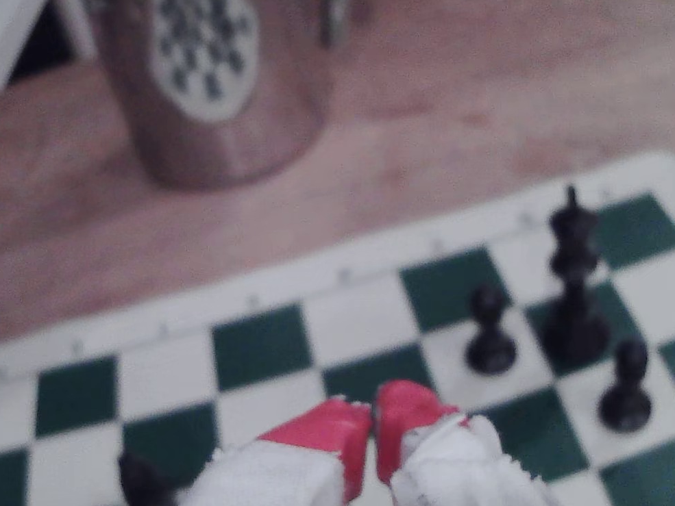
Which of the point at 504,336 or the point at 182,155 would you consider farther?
the point at 182,155

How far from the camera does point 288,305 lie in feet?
1.064

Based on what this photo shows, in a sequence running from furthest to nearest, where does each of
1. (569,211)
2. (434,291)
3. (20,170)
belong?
(20,170) > (434,291) > (569,211)

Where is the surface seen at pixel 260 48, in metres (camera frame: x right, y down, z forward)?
(-0.033, -0.088, 0.355)

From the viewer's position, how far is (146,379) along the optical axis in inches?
12.18

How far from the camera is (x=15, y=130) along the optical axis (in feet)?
1.626

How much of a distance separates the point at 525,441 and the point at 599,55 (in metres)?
0.241

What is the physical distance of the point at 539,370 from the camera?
27.3cm

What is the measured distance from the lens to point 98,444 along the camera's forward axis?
289mm

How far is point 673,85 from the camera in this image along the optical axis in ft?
1.250

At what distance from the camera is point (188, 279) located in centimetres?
34.9

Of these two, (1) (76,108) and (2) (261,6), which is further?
(1) (76,108)

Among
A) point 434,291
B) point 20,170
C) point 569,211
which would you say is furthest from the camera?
point 20,170

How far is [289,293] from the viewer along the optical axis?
328mm

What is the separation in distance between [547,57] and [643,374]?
23.6 centimetres

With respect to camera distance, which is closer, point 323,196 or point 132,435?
point 132,435

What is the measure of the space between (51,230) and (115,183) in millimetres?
42

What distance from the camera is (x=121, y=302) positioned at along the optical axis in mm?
347

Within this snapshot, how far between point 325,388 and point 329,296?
45 mm

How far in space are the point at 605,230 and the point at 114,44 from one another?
8.56 inches

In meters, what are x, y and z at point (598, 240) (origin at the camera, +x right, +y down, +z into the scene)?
(0.101, -0.004, 0.312)

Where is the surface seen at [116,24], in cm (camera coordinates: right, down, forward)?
(-9.2, -9.7, 33.6)

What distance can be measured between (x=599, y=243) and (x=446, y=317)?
68 mm
